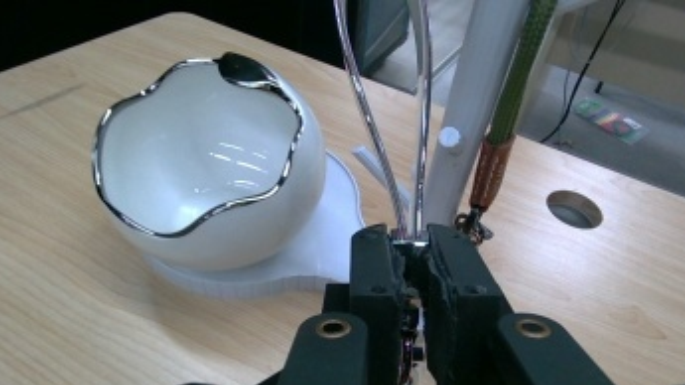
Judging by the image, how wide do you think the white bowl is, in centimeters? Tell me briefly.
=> Close to 11.9 cm.
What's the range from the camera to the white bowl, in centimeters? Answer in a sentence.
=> I'd estimate 30.2 cm.
